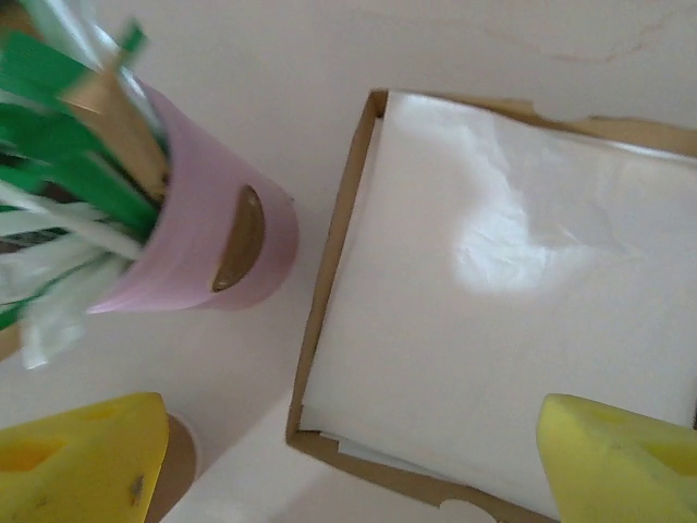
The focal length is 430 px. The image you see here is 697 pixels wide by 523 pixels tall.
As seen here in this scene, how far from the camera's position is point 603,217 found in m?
0.234

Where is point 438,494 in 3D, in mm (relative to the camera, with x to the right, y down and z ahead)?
(50, 125, 229)

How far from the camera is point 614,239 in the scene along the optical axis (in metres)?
0.232

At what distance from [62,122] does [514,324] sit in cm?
22.8

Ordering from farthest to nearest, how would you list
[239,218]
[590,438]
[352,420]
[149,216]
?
[352,420], [239,218], [149,216], [590,438]

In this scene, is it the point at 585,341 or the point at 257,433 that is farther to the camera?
the point at 257,433

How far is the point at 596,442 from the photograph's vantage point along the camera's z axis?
0.241 ft

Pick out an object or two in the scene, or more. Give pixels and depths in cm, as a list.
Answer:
- box (330, 279): 25.8 cm

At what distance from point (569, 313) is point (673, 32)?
19.8cm

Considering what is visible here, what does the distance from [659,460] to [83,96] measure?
13.3 centimetres

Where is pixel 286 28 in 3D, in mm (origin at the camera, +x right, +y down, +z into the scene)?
(-45, -177, 324)

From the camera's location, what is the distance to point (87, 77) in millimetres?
97

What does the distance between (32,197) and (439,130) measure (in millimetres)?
200

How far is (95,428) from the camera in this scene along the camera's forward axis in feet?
0.240

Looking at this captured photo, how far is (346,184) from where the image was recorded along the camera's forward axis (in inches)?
9.80

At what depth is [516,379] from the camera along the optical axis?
24.3 centimetres

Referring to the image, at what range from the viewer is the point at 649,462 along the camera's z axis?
0.211 ft

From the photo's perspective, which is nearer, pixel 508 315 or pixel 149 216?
pixel 149 216
